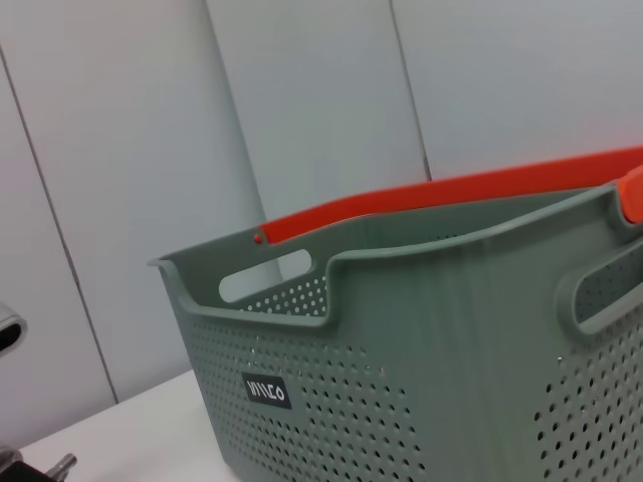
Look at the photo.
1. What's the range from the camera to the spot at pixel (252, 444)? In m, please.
0.449 m.
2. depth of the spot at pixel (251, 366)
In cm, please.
40.8 cm.
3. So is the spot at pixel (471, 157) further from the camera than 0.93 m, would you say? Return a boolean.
False
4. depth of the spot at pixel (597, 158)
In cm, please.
43.2 cm.
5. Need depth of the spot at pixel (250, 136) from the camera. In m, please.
0.866 m.
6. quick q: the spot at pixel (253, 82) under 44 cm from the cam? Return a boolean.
False
